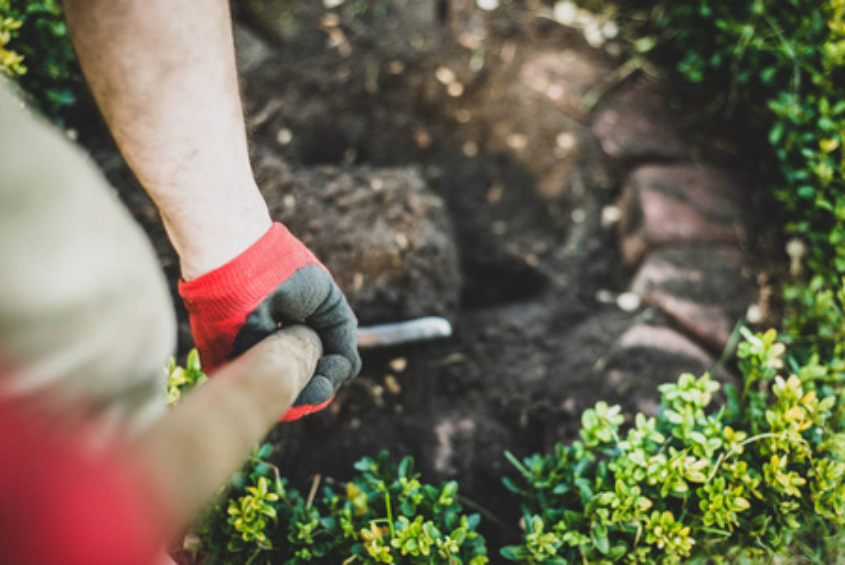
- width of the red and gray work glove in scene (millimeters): 111
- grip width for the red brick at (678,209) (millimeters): 90
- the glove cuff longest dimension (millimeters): 91
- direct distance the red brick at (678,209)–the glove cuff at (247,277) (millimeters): 532
